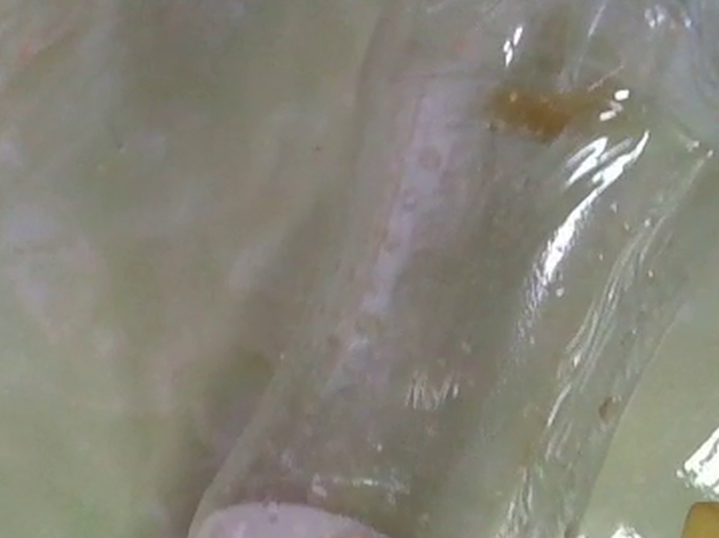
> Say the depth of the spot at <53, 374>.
about 17.6 cm
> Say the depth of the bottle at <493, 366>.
about 16.2 cm
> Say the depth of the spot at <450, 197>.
about 16.0 cm
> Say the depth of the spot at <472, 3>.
about 15.6 cm
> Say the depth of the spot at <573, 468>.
about 16.1 cm
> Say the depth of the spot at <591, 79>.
about 15.4 cm
